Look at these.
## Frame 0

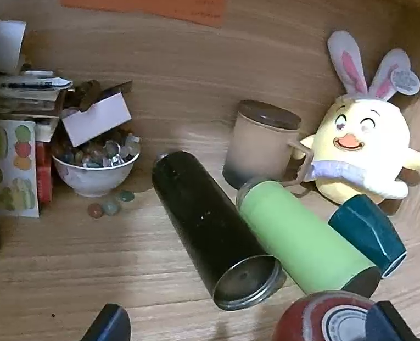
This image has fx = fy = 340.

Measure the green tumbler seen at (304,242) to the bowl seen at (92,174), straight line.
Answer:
Straight line: 9.1 inches.
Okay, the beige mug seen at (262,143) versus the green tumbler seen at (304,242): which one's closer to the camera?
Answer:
Pretty sure it's the green tumbler.
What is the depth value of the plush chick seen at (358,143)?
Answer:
The depth is 17.9 inches.
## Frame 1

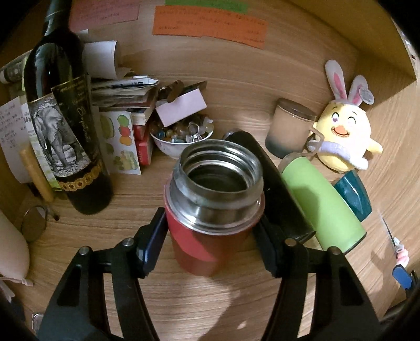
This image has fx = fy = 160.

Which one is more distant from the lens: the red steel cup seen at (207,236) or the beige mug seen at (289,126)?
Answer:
The beige mug lies farther out.
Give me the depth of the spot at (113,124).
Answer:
The camera is 7.1 inches from the spot at (113,124).
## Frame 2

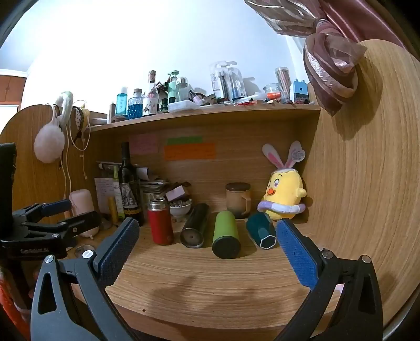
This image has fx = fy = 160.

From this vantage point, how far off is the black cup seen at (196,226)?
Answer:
It's 16.2 inches away.
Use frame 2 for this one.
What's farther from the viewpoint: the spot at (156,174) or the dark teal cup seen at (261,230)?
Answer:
the spot at (156,174)
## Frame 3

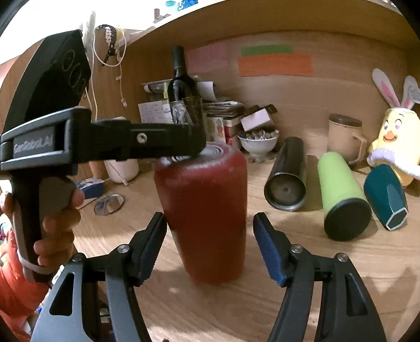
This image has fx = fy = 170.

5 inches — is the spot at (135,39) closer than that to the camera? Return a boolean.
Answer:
False
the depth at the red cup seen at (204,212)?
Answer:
3.6 inches or so.
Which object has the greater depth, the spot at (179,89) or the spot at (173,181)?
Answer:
It would be the spot at (179,89).
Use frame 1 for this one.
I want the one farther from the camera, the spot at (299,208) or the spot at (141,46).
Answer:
The spot at (141,46) is more distant.
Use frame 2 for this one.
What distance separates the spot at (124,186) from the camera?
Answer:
Estimated at 19.2 inches.
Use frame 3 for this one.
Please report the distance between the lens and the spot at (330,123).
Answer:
That's 11.9 inches.
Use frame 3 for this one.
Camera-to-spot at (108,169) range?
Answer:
About 13.8 inches.
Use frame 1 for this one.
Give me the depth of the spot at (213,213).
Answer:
Estimated at 2.8 inches.
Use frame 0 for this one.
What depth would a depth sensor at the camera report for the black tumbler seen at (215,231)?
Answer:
I'd estimate 11.1 inches.
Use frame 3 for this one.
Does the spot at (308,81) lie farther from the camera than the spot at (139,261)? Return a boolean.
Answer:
True
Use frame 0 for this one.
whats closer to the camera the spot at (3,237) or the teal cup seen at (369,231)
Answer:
The spot at (3,237) is the nearer one.
